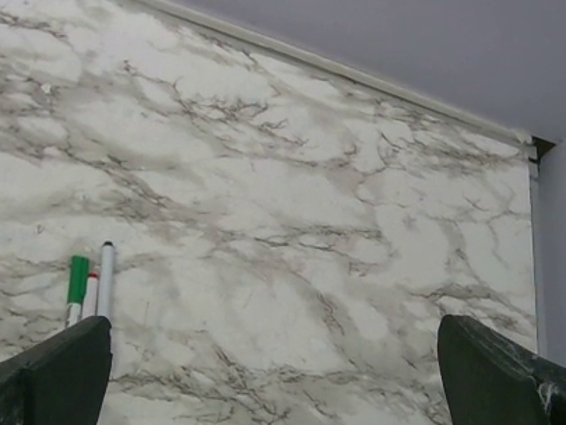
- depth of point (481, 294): 52.3 cm
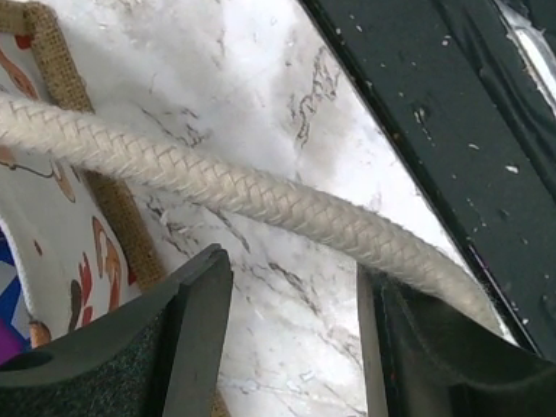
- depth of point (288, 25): 23.2 cm
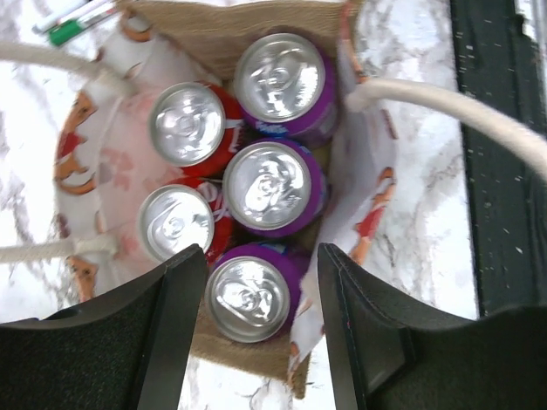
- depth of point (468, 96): 29.2 cm
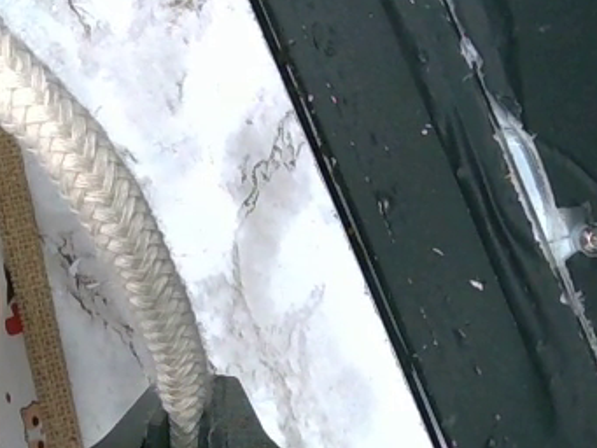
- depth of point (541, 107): 26.6 cm
